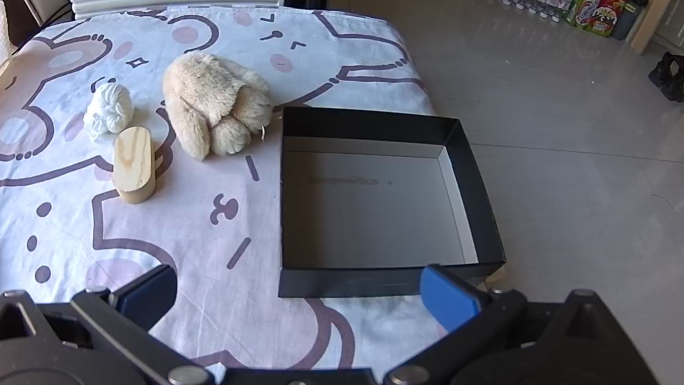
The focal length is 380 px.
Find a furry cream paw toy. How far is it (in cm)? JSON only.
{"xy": [219, 102], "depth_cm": 39.8}
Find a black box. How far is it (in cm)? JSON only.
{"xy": [383, 194], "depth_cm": 41.1}
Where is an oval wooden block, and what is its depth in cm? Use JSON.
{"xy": [135, 167], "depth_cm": 38.4}
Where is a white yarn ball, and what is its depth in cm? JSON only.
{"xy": [109, 112], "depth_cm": 41.5}
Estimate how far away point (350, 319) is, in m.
0.326
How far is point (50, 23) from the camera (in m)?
0.620
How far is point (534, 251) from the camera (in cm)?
58.1
